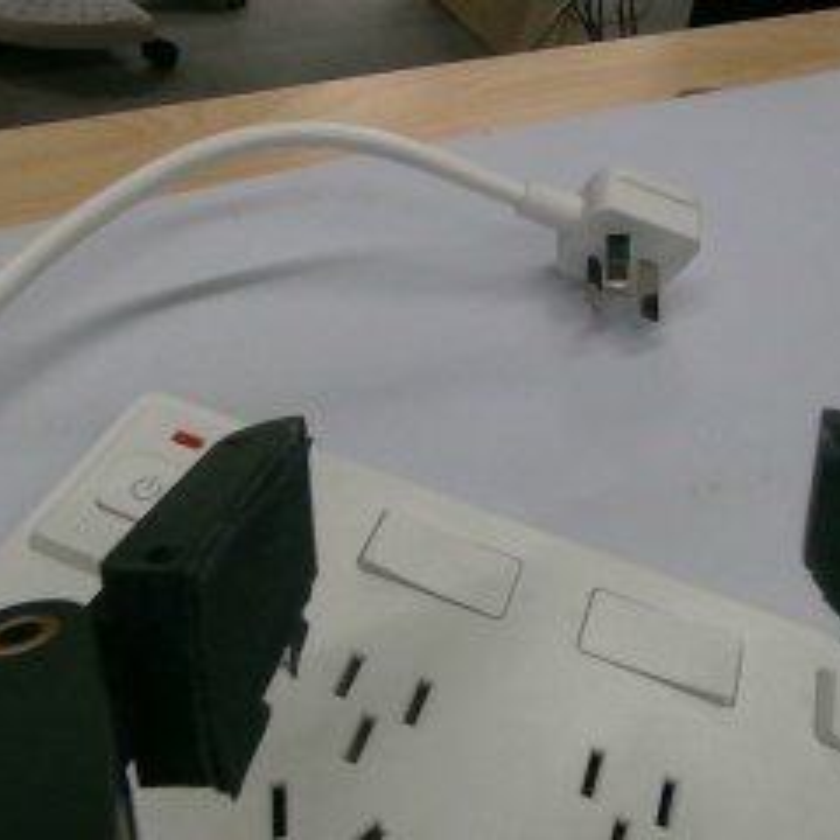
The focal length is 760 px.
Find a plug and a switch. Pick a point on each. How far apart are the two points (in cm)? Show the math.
Plug: pixel (628, 232), depth ≈ 21.7 cm
Switch: pixel (670, 649), depth ≈ 14.0 cm
Difference in the image plane ≈ 9.6 cm
Depth difference = 21.7 - 14.0 = 7.7 cm
Straight-line distance = sqrt(difference in the image plane^2 + depth difference^2) = sqrt(9.6^2 + 7.7^2) = 12.3 cm
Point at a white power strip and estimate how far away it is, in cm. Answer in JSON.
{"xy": [537, 694], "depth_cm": 13.2}
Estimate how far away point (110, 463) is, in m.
0.151
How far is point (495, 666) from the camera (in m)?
0.135
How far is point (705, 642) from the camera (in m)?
0.142
